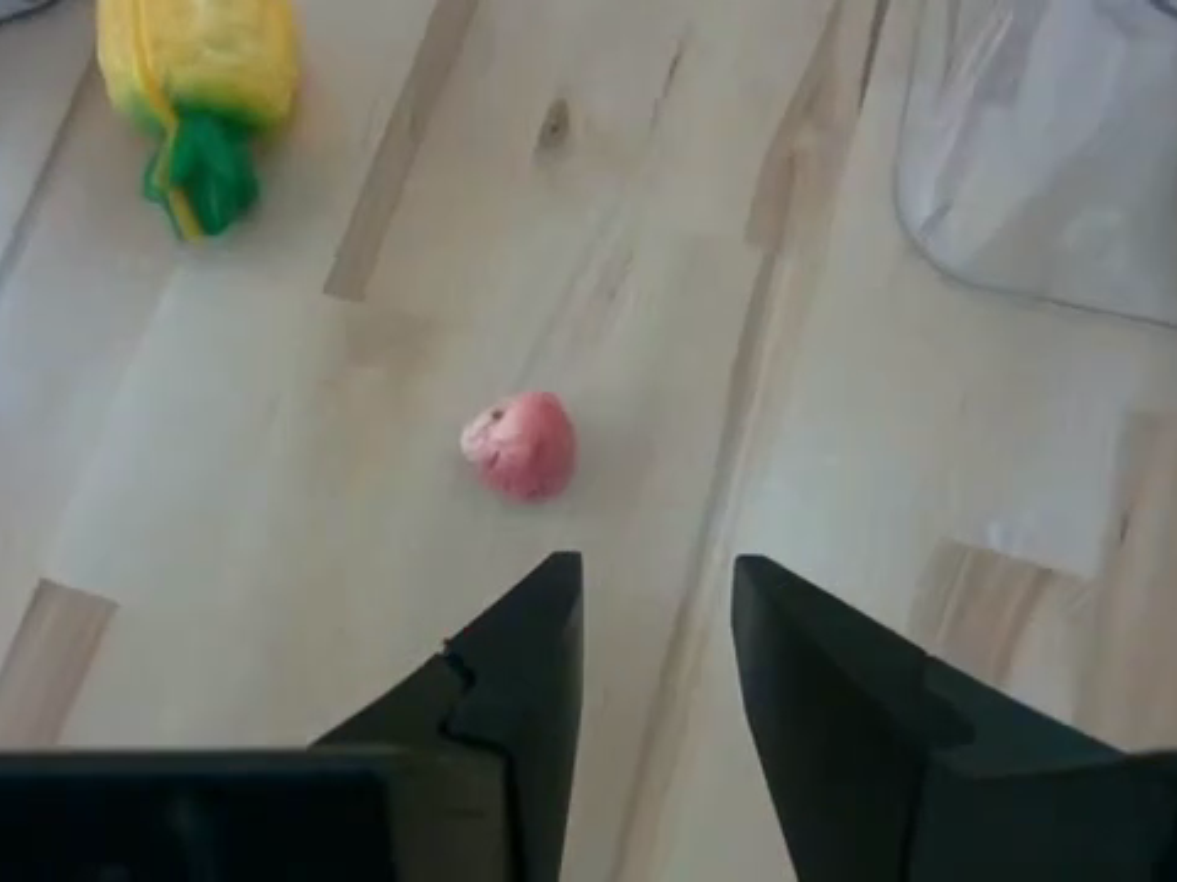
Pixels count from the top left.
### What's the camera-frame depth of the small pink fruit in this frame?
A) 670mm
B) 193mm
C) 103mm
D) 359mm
B) 193mm

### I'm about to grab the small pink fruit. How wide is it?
26mm

